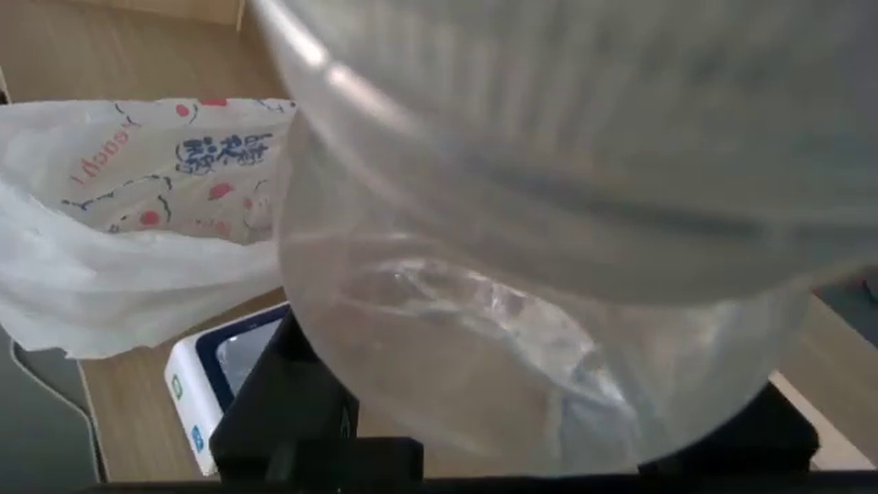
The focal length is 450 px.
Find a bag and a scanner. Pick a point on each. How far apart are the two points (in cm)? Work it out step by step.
Bag: pixel (137, 235), depth ≈ 32.4 cm
Scanner: pixel (225, 378), depth ≈ 34.3 cm
Offset across the image ≈ 12.3 cm
Depth offset = 34.3 - 32.4 = 1.9 cm
Straight-line distance = sqrt(offset across the image^2 + depth offset^2) = sqrt(12.3^2 + 1.9^2) = 12.4 cm
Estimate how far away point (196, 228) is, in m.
0.464
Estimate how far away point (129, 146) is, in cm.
39.9
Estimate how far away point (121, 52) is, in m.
0.649
